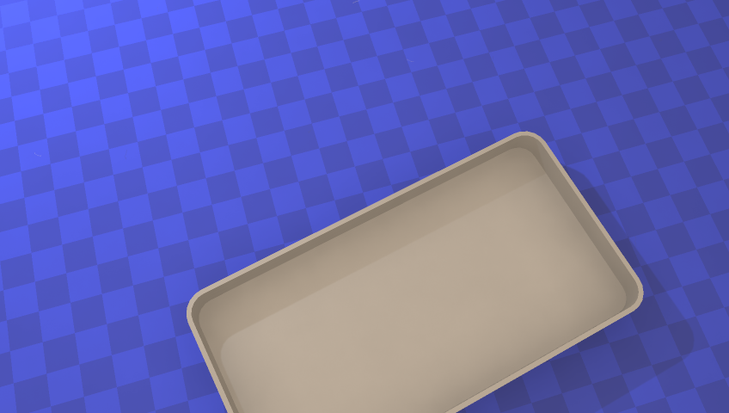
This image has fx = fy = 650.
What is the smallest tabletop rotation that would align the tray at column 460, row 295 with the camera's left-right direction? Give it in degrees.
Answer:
Approximately 28°.
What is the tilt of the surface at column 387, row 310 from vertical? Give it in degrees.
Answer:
Approximately 90°.
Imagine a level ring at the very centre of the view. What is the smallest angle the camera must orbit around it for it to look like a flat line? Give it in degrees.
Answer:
Approximately 70°.
